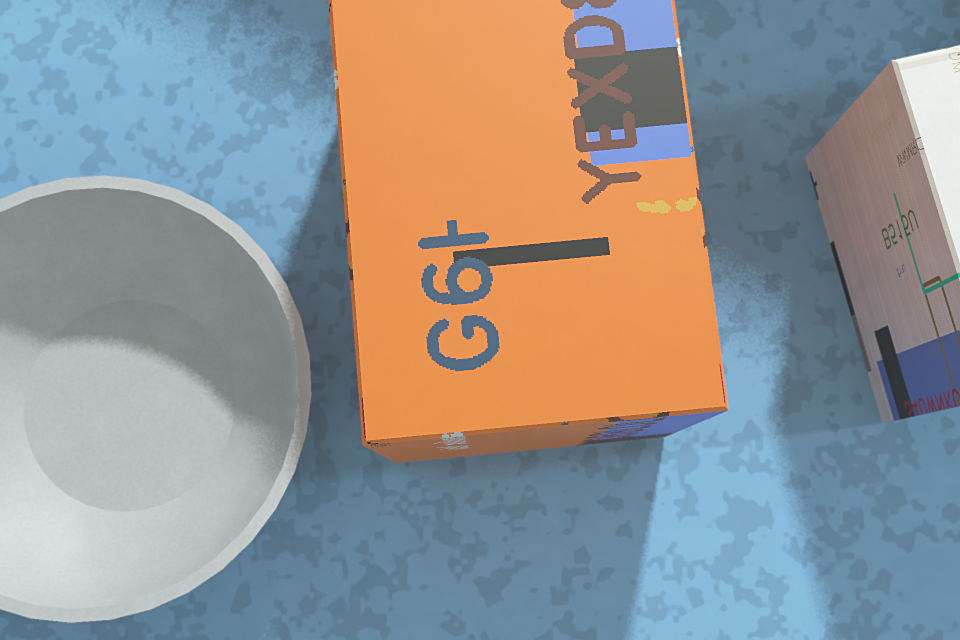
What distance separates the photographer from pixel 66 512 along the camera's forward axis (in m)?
0.28

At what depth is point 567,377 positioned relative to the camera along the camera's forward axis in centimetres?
21.5

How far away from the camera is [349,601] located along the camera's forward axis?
0.940 feet

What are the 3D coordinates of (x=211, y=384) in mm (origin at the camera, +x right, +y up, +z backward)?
(-70, -17, -292)

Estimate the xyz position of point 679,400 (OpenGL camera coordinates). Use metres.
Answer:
(0.038, -0.015, -0.214)

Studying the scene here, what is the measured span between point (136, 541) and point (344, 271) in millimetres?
87

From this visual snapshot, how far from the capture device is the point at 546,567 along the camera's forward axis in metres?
0.29

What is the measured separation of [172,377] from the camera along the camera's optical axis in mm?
292

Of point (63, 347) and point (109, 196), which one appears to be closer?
point (109, 196)

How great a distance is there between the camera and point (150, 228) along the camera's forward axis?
283 mm

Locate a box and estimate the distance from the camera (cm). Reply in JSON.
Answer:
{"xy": [522, 225], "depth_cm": 22.1}

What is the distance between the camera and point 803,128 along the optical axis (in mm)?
307

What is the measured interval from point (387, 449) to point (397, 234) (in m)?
0.05

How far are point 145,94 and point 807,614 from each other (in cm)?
22.4

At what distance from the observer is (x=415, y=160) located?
223 millimetres

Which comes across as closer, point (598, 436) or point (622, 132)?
point (622, 132)

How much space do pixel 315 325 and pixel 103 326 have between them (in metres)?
0.06

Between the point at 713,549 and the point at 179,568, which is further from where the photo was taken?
the point at 713,549
